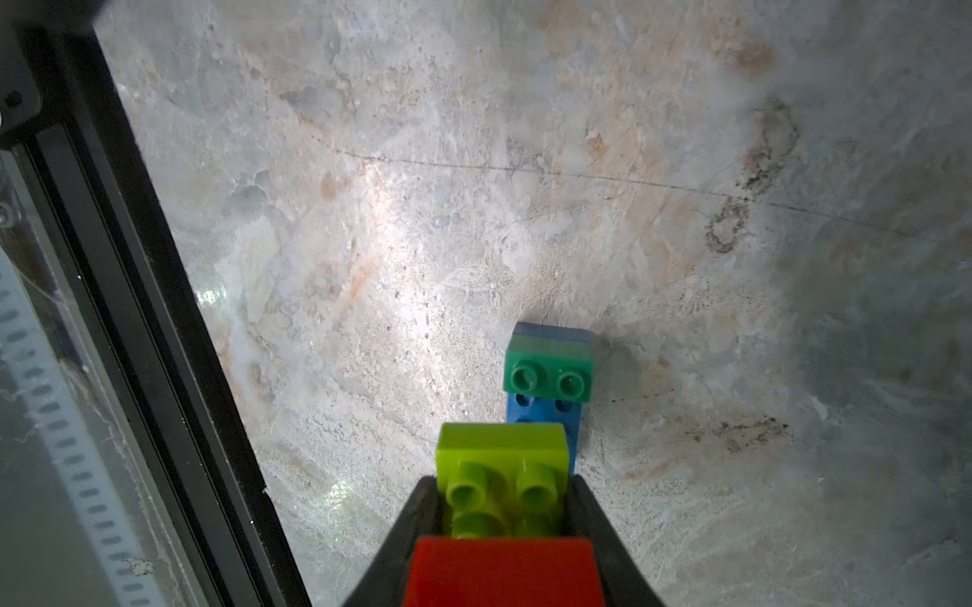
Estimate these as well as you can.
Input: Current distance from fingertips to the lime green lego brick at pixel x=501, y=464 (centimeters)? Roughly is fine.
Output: 2
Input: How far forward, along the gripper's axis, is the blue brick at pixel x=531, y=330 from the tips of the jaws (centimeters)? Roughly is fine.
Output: 7
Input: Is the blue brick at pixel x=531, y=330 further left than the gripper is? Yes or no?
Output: No
